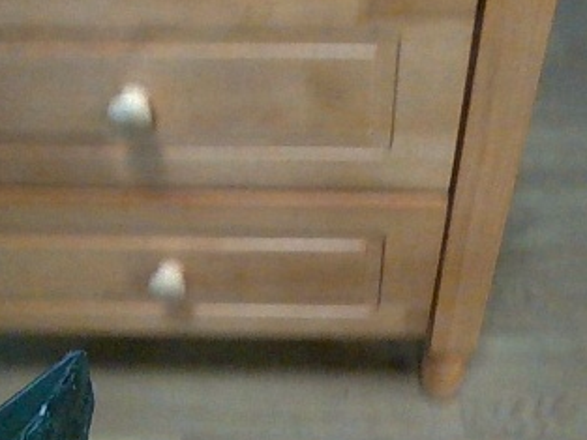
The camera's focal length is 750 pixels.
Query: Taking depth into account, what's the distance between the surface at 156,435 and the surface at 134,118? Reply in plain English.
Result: Straight-line distance, the surface at 156,435 to the surface at 134,118: 324 mm.
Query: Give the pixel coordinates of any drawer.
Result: 130,83
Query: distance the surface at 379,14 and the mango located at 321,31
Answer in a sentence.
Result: No mango in view, so I can't say.
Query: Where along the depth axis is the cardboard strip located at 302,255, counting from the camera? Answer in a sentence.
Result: This image doesn't seem to have a cardboard strip in it.
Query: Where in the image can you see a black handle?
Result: This image doesn't seem to have a black handle in it.
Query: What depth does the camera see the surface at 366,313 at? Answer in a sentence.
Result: The surface at 366,313 has a depth from the camera of 560 mm.
